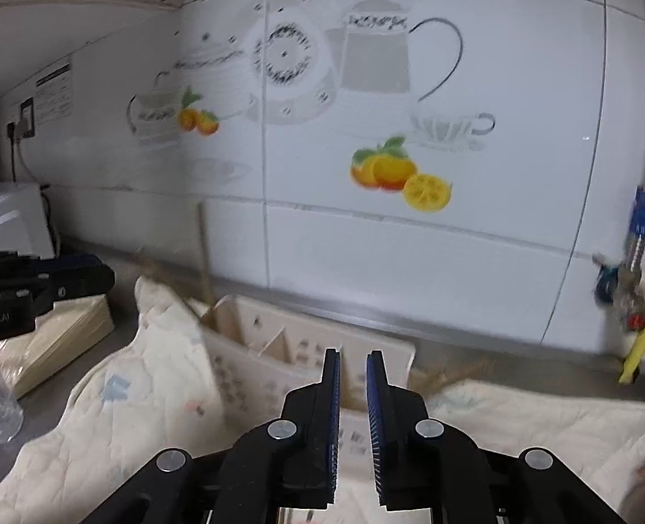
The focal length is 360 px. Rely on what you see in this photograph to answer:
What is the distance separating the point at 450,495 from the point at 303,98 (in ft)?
1.153

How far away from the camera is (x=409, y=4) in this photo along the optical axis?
256 millimetres

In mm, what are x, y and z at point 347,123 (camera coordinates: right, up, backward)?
(23, 134, -327)

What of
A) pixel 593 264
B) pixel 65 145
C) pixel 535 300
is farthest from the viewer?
pixel 65 145

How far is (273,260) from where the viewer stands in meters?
0.427

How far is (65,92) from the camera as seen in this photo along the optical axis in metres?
0.464

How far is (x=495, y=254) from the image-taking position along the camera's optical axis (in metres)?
0.322

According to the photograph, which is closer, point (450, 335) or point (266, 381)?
point (266, 381)

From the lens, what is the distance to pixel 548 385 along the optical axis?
1.056ft

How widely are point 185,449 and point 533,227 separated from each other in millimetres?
431

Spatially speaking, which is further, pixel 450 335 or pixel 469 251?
pixel 450 335

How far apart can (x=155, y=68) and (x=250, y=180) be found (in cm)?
21.1

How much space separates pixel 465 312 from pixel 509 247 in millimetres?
87

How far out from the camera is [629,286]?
235 millimetres

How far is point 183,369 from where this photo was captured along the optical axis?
17.47 inches

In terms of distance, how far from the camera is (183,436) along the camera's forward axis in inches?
13.98

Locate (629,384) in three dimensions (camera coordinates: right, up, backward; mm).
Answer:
(350, -141, -281)

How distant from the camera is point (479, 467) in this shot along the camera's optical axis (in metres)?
0.058

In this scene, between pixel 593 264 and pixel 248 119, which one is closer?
pixel 593 264

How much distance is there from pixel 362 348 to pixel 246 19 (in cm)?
36.1

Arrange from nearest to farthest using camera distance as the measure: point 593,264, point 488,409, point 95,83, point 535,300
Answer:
point 593,264
point 535,300
point 488,409
point 95,83

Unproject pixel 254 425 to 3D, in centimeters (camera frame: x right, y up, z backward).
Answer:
(-7.4, -17.1, -34.4)
